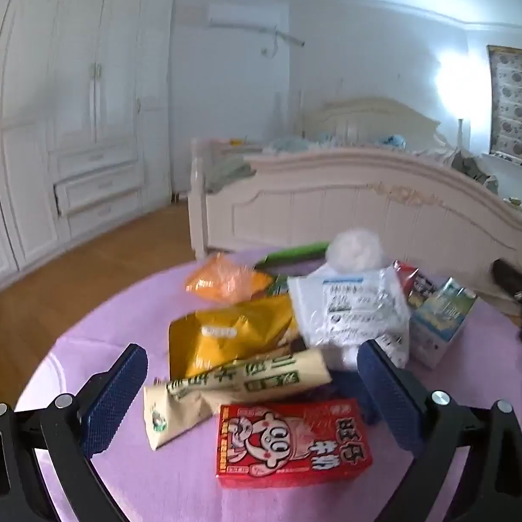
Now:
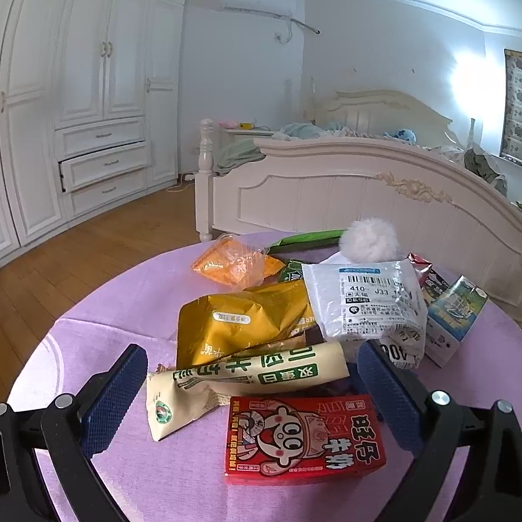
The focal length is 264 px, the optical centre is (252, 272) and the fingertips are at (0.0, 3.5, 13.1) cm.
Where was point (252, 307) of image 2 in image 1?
[238, 320]
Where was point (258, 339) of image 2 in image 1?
[246, 351]
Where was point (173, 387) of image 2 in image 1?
[167, 397]
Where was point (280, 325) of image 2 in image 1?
[266, 336]
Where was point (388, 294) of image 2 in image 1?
[370, 301]
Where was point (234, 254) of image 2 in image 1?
[224, 272]
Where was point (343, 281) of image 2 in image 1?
[326, 292]
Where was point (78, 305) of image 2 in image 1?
[77, 325]
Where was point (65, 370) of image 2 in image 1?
[66, 385]
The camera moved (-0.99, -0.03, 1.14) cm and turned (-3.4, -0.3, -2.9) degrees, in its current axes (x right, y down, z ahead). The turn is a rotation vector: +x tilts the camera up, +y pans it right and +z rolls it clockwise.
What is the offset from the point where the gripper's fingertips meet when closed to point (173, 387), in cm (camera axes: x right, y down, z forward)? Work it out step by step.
Same point in image 1: (167, 397)
Lens distortion: too large to triangulate
Estimated depth: about 13.6 cm
Right of the camera: about -4.6 cm
Down from the camera: about 6.6 cm
Offset = (right, down, depth) - fingertips = (-4.6, 6.6, 13.6) - (0.0, 3.5, 13.1) = (-4.6, 3.1, 0.5) cm
Is that point where the fingertips would close? no
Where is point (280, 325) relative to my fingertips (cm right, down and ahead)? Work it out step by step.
Same point in image 1: (266, 336)
Lens distortion: small
Without the rotation = (266, 336) rotated by (3.4, 0.3, 2.9) degrees = (264, 320)
Disparity in x = 264 - 280 = -16 px
Pixels from centre = 264 - 252 = 12 px
Depth = (focal length * move right - pixels from centre * move ahead) / disparity = (264 * (-0.99) - 12 * 1.14) / (-16) = (-261.36 - 13.68) / (-16) = -275.04 / (-16) = 17.2 cm
Right of the camera = (x - centre x) * depth / focal length = (280 - 252) * 17.2 / 264 = 1.8 cm
Down from the camera = (y - centre y) * depth / focal length = (325 - 272) * 17.2 / 264 = 3.5 cm
Offset = (right, down, depth) - fingertips = (1.8, 3.5, 17.2) - (0.0, 3.5, 13.1) = (1.8, 0.0, 4.1) cm
Is that point where the fingertips would close? no
